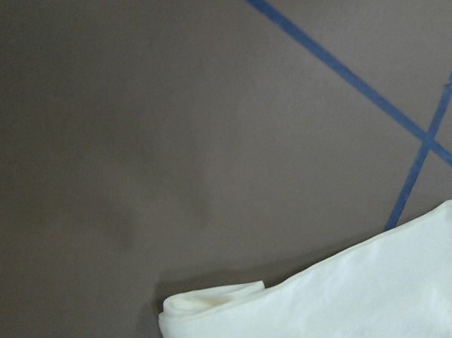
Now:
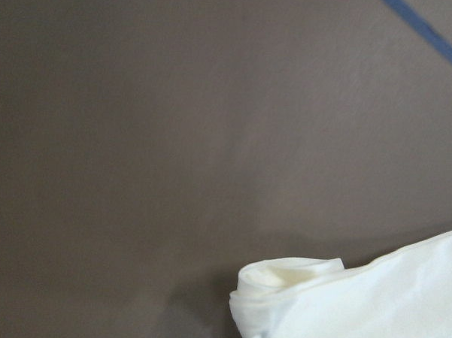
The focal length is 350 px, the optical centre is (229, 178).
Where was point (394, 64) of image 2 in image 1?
[319, 98]
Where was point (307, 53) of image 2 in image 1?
[250, 91]
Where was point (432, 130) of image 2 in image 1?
[349, 150]
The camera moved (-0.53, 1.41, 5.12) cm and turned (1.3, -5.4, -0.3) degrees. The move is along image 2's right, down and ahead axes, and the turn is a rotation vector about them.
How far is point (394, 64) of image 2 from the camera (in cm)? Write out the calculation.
Same point in image 1: (319, 98)
Lens distortion: small
With the camera's turn undone = (319, 98) rotated by (-1.3, 5.4, 0.3) degrees = (355, 105)
Disparity in y = 105 - 64 = 41 px
Pixels from centre = 105 - 178 = -73 px
Depth = (focal length · move down - pixels from centre · move ahead) / disparity = (350 · 1.41 - (-73) · 5.12) / 41 = (493.5 - (-373.76)) / 41 = 867.26 / 41 = 21.2 cm
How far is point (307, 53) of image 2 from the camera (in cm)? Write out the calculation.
Same point in image 1: (250, 91)
Lens distortion: small
With the camera's turn undone = (250, 91) rotated by (-1.3, 5.4, 0.3) degrees = (284, 99)
Disparity in y = 99 - 53 = 46 px
Pixels from centre = 99 - 178 = -79 px
Depth = (focal length · move down - pixels from centre · move ahead) / disparity = (350 · 1.41 - (-79) · 5.12) / 46 = (493.5 - (-404.48)) / 46 = 897.98 / 46 = 19.5 cm
